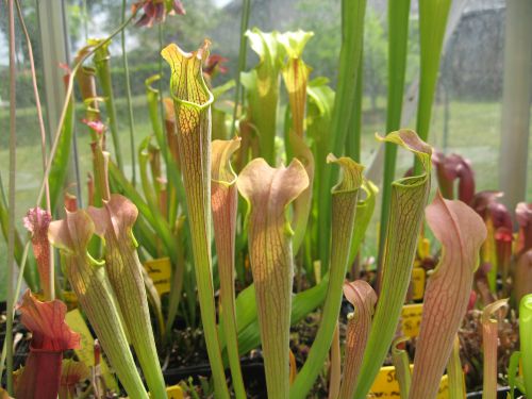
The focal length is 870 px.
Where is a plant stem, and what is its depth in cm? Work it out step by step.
Position in the image: (67, 101)
Edge pixels: (37, 203), (133, 14)
Apparent size = √((133 - 37)² + (203 - 14)²) = 212 px
Physical size ≈ 16.6 cm
Depth = focal length · physical size / apparent size = 870 · 16.6 / 212 = 68.1 cm
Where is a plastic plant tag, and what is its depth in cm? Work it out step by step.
Position in the image: (87, 346)
Edge pixels: (69, 312), (116, 389)
Apparent size = √((116 - 69)² + (389 - 312)²) = 90 px
Physical size ≈ 8.6 cm
Depth = focal length · physical size / apparent size = 870 · 8.6 / 90 = 83.1 cm
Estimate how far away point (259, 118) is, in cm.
100.7
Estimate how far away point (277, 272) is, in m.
0.60
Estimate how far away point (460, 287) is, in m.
0.60
